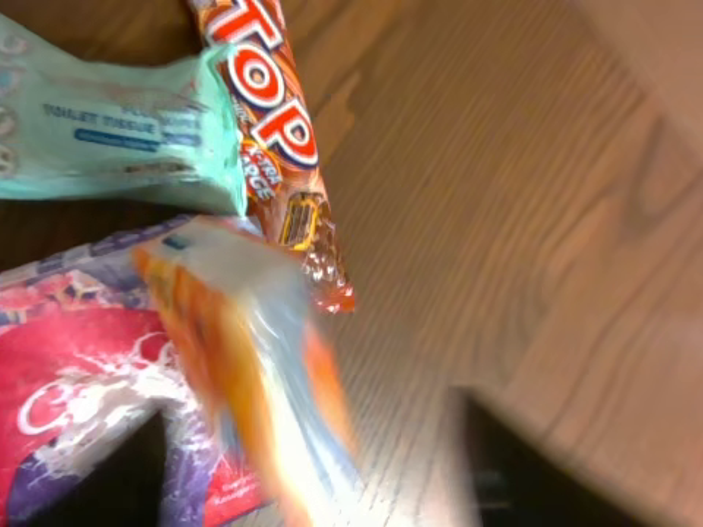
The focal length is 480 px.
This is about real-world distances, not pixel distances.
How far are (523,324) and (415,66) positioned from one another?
0.570ft

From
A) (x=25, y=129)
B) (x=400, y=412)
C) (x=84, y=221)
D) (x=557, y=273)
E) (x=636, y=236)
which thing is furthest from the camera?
(x=636, y=236)

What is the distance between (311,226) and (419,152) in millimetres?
92

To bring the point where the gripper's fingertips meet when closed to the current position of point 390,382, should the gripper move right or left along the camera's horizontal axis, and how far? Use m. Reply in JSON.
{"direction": "right", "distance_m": 0.031}

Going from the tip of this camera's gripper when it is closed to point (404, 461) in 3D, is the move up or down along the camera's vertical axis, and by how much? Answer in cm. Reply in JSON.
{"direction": "down", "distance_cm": 8.0}

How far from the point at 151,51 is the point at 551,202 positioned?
0.845 feet

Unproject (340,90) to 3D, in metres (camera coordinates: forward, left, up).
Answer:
(0.262, 0.007, 0.095)

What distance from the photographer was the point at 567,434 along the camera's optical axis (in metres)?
0.33

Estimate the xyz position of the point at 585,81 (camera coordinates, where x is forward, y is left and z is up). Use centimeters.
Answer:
(33.8, -15.8, 12.4)

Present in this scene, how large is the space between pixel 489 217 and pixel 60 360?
246 mm

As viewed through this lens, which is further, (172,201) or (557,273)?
(557,273)

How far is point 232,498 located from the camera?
7.21 inches

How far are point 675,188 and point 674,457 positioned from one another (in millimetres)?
200

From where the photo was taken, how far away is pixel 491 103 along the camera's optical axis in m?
0.30

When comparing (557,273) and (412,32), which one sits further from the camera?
(557,273)

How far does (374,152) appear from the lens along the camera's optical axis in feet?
0.89

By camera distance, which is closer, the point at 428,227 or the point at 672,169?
the point at 428,227

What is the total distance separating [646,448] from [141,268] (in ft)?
1.22

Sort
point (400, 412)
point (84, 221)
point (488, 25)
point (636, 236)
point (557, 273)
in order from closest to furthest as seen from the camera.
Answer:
point (84, 221)
point (400, 412)
point (488, 25)
point (557, 273)
point (636, 236)

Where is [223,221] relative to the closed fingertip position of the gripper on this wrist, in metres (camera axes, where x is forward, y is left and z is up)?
(0.094, 0.042, 0.051)

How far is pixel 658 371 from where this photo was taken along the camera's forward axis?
14.48 inches

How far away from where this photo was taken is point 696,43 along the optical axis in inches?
15.22

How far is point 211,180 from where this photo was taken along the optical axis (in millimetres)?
195

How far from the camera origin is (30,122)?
0.560ft

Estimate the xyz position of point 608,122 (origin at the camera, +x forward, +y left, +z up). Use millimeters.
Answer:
(347, -177, 98)

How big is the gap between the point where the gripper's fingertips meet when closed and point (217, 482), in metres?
0.11

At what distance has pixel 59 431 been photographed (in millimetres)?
157
